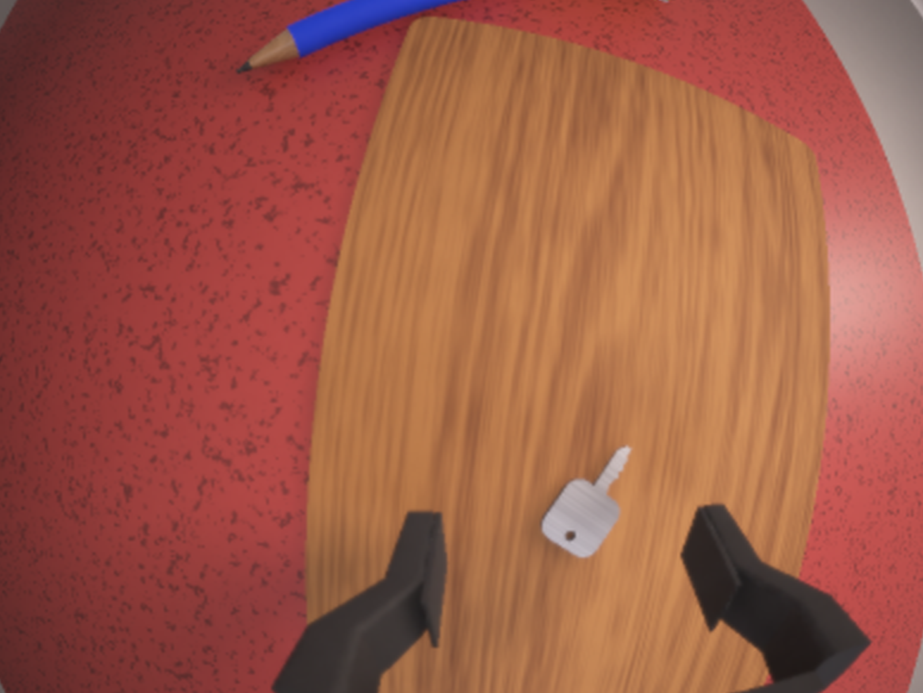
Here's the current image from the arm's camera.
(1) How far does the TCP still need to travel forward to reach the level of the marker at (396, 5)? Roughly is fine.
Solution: 4 inches
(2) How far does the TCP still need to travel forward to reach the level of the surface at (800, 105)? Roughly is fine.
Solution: 6 inches
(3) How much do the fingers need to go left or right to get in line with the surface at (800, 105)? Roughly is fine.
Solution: Right by 6 inches
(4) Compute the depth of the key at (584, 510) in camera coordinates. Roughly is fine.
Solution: 6 inches
